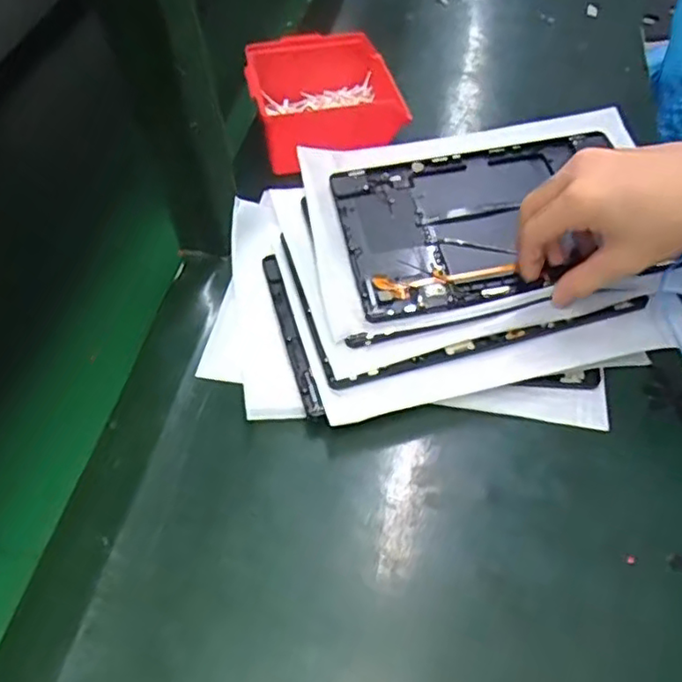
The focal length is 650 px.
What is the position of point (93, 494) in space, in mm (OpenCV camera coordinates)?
(-156, 97, 412)

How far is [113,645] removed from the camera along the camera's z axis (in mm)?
357

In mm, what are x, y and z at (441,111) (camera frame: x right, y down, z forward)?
(103, -236, 673)

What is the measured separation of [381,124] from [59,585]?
1.397ft

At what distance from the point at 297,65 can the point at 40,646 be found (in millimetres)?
533

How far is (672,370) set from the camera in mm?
453

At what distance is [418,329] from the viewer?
44.7cm

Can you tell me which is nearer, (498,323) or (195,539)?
(195,539)

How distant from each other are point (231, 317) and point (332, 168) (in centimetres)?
15.5

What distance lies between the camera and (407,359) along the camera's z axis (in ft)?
1.448

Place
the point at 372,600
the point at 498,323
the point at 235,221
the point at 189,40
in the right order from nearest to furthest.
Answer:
the point at 372,600, the point at 189,40, the point at 498,323, the point at 235,221

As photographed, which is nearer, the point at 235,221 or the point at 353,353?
the point at 353,353

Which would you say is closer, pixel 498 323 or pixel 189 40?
pixel 189 40

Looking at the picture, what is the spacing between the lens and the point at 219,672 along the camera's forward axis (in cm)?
34.8

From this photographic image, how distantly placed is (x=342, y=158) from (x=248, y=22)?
336mm

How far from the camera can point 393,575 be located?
0.377 m

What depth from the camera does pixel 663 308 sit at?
0.471 meters

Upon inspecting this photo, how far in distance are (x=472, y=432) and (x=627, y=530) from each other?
10.7 cm

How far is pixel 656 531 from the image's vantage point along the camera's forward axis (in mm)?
386

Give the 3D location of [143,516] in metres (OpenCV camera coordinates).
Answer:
(-0.122, 0.108, 0.403)

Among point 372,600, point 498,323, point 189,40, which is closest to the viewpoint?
point 372,600

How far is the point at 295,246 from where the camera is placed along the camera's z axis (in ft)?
1.670

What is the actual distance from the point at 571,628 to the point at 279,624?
16.0 cm
